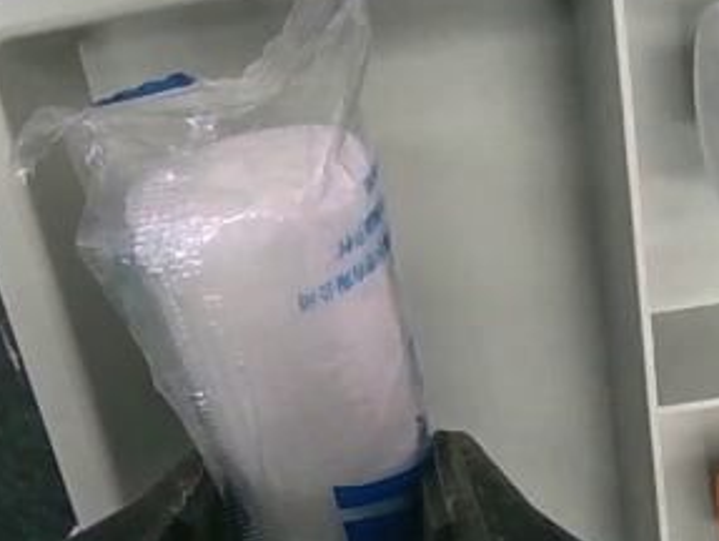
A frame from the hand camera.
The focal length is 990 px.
The spot at pixel 474,462: more than 5 cm from the lens or not?
A) Yes
B) No
-> A
How far is the spot at pixel 472,346 from me, looking through this camera?
A) 17 cm
B) 32 cm
C) 9 cm
D) 5 cm
-> A
Which of the spot at pixel 479,422 and the spot at pixel 151,116 is the camera farther from?
A) the spot at pixel 479,422
B) the spot at pixel 151,116
-> A
